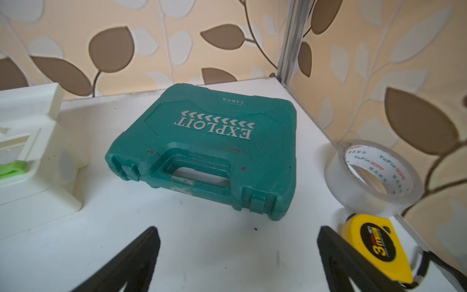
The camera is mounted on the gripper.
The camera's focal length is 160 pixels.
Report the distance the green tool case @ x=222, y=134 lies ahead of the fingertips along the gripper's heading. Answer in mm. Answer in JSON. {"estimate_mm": 155}
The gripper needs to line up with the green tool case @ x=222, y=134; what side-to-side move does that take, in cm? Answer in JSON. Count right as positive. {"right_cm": -1.9}
